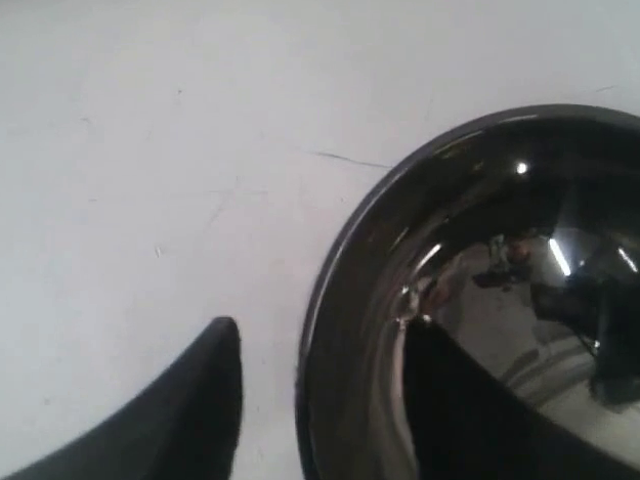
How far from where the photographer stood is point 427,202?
0.116 m

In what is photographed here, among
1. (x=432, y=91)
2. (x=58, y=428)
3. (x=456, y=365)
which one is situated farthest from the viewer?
(x=432, y=91)

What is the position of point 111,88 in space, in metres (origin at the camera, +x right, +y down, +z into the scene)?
(-0.069, -0.050, 0.165)

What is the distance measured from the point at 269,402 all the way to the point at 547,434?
3.88 inches

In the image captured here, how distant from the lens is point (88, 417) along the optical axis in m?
0.078

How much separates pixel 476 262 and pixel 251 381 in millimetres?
78

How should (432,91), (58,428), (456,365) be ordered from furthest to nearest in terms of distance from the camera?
(432,91) > (456,365) > (58,428)

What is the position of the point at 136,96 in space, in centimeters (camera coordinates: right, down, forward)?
(-6.1, -4.8, 16.6)

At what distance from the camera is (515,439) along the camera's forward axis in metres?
0.084

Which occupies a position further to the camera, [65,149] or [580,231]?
[65,149]

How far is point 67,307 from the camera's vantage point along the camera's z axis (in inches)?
6.05

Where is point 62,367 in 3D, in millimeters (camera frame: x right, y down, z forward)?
(-76, 38, 151)

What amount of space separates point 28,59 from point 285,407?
0.456 feet

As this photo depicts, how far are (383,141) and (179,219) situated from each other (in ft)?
0.242

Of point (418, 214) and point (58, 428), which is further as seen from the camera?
point (418, 214)

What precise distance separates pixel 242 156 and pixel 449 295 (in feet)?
0.272

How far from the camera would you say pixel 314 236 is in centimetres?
16.6

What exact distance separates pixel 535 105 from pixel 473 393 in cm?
12.2

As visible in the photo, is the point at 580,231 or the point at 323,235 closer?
the point at 580,231

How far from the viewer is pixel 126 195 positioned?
6.32 inches

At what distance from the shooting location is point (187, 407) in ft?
0.348

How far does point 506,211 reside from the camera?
0.120 m

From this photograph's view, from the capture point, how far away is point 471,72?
182 millimetres
